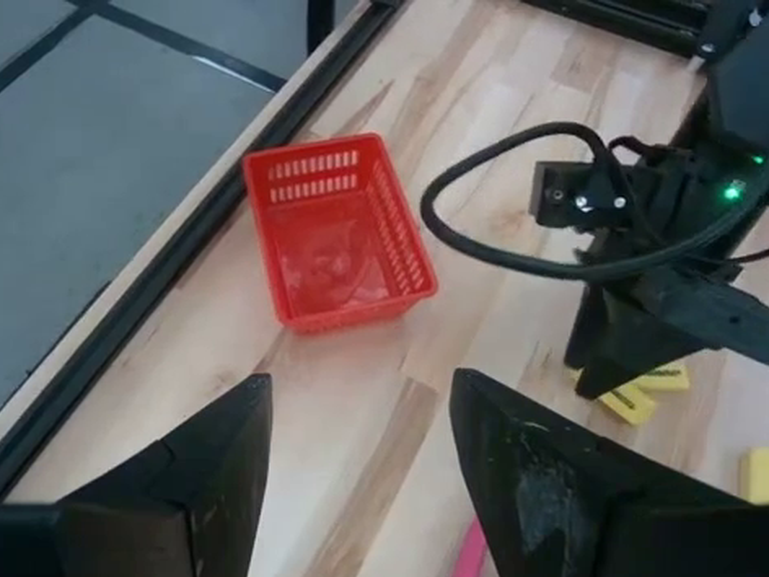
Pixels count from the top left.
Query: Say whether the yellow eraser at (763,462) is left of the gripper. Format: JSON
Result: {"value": false}
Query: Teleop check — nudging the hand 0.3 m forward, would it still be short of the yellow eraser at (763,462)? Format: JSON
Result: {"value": false}
